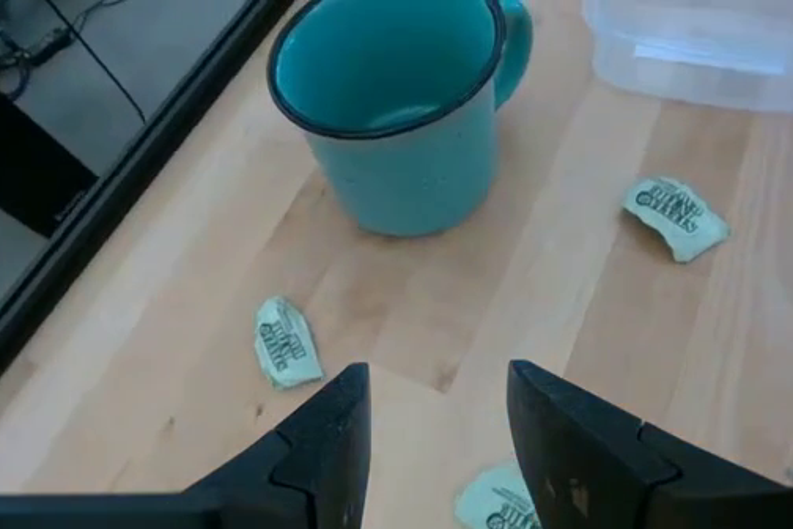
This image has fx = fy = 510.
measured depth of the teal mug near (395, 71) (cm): 29.9
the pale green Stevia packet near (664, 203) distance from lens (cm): 26.4
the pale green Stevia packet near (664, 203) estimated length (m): 0.047
